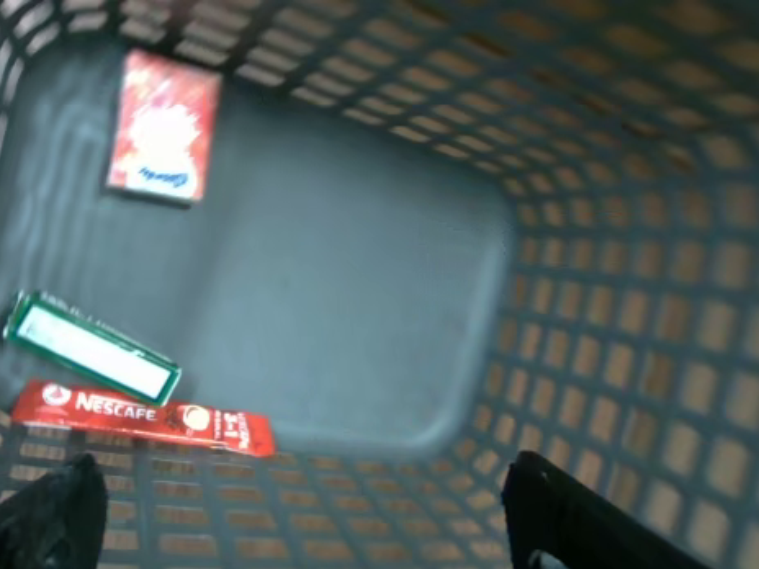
left or right of the gripper, the red packet at column 87, row 409? Answer in JSON.
Answer:
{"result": "left"}
